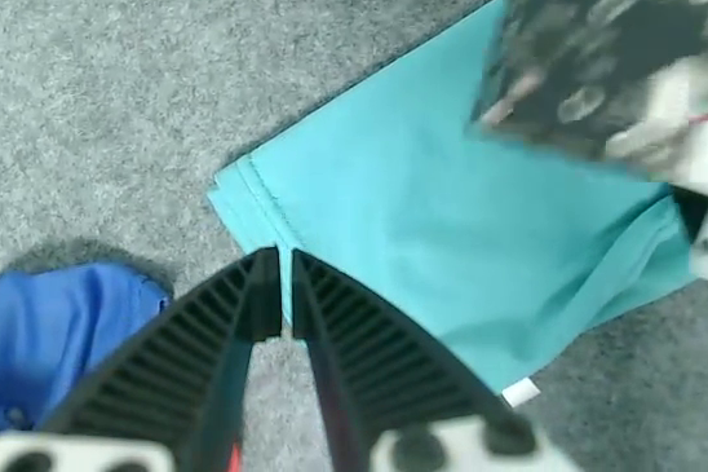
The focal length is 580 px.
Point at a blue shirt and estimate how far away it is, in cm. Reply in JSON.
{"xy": [34, 348], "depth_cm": 28.2}
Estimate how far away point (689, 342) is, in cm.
24.6
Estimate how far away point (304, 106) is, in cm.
26.5
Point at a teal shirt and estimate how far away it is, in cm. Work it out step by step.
Position in the image: (420, 202)
Opposite edges: (366, 79), (544, 364)
Size in the image = √((544 - 366)² + (364 - 79)²) = 336 px
Physical size ≈ 14.3 cm
Distance = focal length · physical size / size in the image = 580 · 14.3 / 336 = 24.7 cm
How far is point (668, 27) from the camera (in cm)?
9.8
